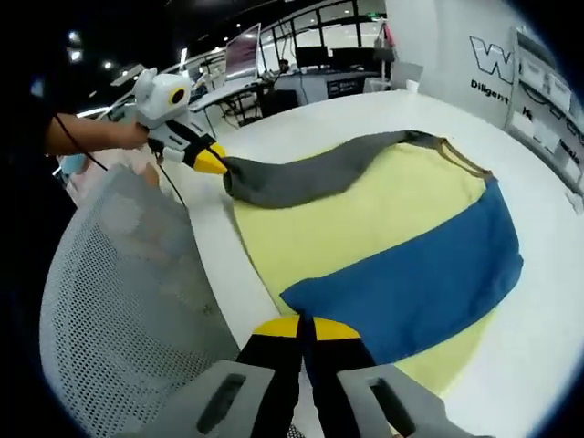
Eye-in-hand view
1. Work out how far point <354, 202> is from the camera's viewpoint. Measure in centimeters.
roughly 24.1 centimeters
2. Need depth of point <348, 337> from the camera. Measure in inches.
roughly 3.2 inches
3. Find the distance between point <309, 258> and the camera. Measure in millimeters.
roughly 197 millimeters
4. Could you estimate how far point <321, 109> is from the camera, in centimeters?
roughly 53.5 centimeters
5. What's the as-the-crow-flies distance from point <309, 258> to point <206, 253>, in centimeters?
roughly 13.2 centimeters
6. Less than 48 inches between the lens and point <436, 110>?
yes
